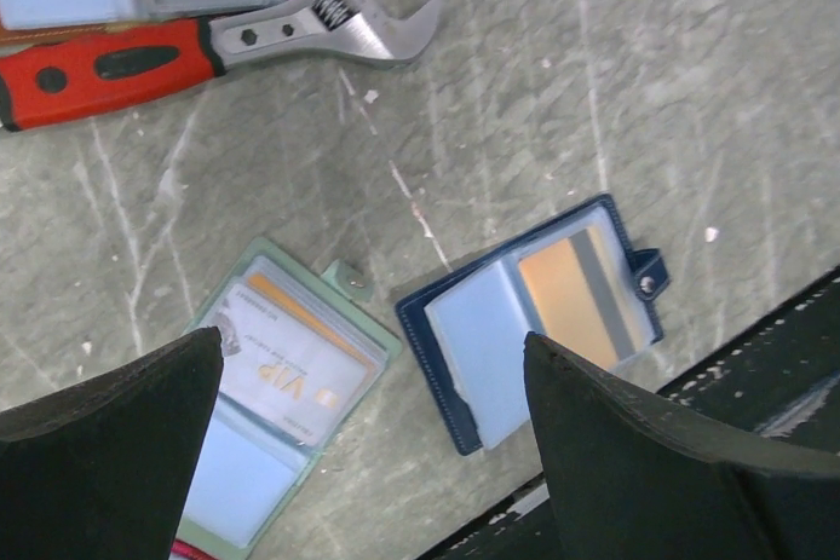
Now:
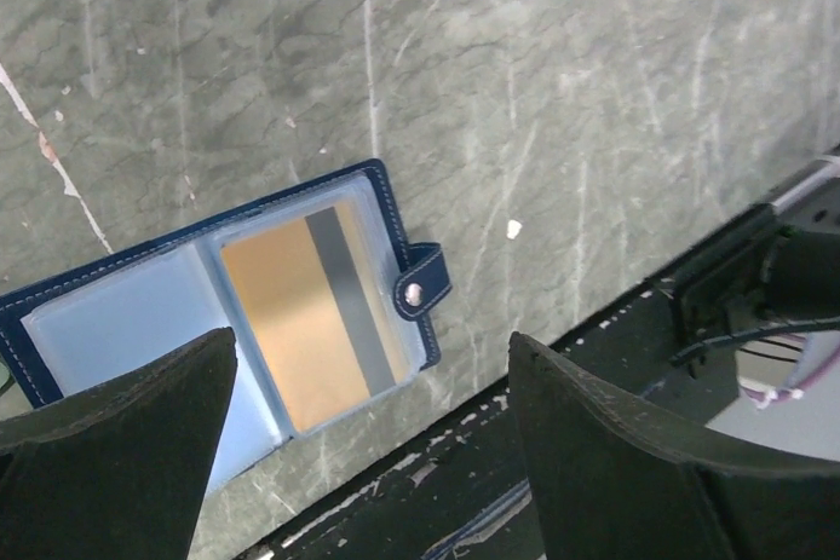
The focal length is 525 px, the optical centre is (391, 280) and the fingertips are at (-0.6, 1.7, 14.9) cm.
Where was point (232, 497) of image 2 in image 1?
[524, 439]
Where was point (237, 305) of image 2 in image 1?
[531, 300]
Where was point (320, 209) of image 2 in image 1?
[577, 231]
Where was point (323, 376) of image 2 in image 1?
[586, 348]
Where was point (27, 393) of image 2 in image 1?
[416, 357]
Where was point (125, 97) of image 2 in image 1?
[455, 175]
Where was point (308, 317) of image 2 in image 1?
[574, 307]
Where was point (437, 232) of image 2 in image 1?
[652, 242]
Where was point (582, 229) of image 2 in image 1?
[770, 229]
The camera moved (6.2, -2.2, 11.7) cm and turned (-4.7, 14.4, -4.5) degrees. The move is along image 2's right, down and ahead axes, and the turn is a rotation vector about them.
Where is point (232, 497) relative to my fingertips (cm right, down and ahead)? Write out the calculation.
In image 1: (524, 439)
Lens distortion: small
With the camera's turn undone = (524, 439) rotated by (4.7, -14.4, 4.5) degrees = (378, 394)
Disparity in x = 378 − 232 = 146 px
Pixels from centre = 378 − 391 = -13 px
Depth = (focal length × move right − pixels from centre × move ahead) ÷ disparity = (525 × 6.2 − (-13) × 11.7) ÷ 146 = (3255 − (-152.1)) ÷ 146 = 3407.1 ÷ 146 = 23.3 cm
Right of the camera ≈ -7.2 cm
Down from the camera ≈ 9.8 cm
From the fingertips = (right, down, depth) − fingertips = (-7.2, 9.8, 23.3) − (-0.6, 1.7, 14.9) = (-6.6, 8.1, 8.4) cm
Between the fingers? no
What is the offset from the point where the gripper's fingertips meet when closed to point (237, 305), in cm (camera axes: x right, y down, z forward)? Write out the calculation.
In image 1: (531, 300)
Lens distortion: small
With the camera's turn undone = (531, 300) rotated by (4.7, -14.4, 4.5) degrees = (396, 262)
Disparity in x = 396 − 237 = 159 px
Pixels from centre = 396 − 391 = 5 px
Depth = (focal length × move right − pixels from centre × move ahead) ÷ disparity = (525 × 6.2 − 5 × 11.7) ÷ 159 = (3255 − 58.5) ÷ 159 = 3196.5 ÷ 159 = 20.1 cm
Right of the camera = (x − centre x) × depth ÷ focal length = (237 − 391) × 20.1 ÷ 525 = -5.9 cm
Down from the camera = (y − centre y) × depth ÷ focal length = (305 − 280) × 20.1 ÷ 525 = 1.0 cm
From the fingertips = (right, down, depth) − fingertips = (-5.9, 1.0, 20.1) − (-0.6, 1.7, 14.9) = (-5.3, -0.7, 5.2) cm
Between the fingers? no
